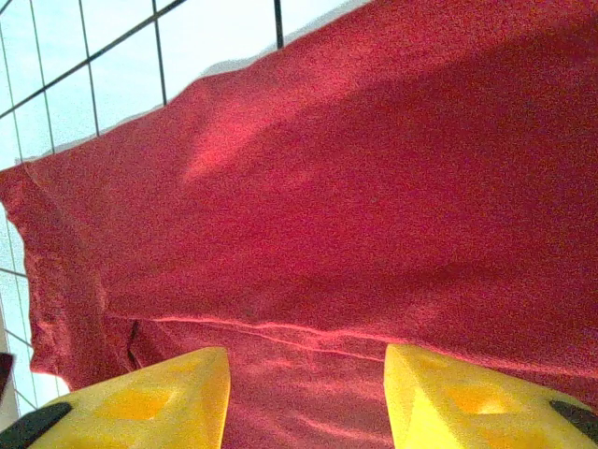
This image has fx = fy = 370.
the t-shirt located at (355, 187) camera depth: 15.5 centimetres
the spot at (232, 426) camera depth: 23.1 centimetres
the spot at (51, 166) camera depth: 36.3 centimetres
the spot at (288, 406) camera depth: 19.9 centimetres
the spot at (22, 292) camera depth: 48.9 centimetres
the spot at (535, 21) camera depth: 10.8 centimetres
